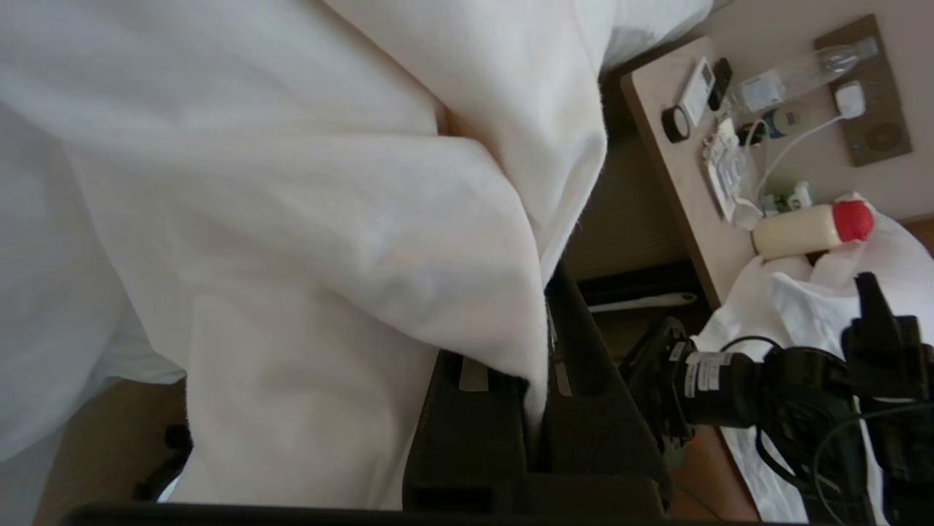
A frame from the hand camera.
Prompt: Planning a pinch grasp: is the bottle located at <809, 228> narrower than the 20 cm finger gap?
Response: Yes

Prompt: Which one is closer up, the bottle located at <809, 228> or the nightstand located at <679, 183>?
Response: nightstand

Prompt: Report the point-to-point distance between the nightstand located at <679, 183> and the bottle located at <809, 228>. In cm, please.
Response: 29.9

